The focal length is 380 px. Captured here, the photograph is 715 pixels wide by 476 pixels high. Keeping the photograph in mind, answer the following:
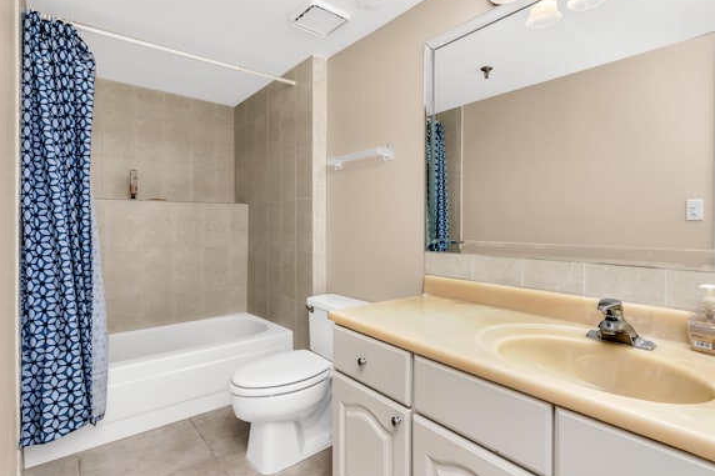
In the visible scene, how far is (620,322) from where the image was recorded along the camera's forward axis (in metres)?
1.08

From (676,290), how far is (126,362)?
2.48 m

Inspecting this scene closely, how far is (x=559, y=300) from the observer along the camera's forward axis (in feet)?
4.36

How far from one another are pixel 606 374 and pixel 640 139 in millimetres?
707

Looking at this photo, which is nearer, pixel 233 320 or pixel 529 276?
pixel 529 276

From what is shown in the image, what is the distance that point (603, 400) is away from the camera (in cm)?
73

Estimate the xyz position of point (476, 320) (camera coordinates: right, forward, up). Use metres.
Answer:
(0.41, 1.32, -0.28)

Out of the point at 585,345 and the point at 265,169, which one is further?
the point at 265,169

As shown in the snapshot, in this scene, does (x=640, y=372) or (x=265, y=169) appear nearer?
(x=640, y=372)

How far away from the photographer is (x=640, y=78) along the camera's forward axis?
1.16m

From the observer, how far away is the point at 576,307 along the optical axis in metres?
1.28

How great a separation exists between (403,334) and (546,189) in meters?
0.78

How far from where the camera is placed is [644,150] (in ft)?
3.78

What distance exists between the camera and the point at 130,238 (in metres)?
2.82

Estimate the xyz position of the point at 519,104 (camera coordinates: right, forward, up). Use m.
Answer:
(0.64, 1.50, 0.53)

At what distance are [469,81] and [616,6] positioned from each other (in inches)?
22.3

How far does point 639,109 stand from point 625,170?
0.61 feet

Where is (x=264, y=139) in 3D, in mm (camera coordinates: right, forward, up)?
(-733, 2958, 779)

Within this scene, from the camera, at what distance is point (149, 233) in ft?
9.50

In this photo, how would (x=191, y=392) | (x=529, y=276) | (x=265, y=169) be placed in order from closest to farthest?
(x=529, y=276) → (x=191, y=392) → (x=265, y=169)

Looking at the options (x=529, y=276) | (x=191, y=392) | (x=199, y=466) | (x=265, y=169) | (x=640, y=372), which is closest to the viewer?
(x=640, y=372)

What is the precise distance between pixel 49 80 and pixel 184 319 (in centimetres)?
190

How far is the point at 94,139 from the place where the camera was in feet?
9.14
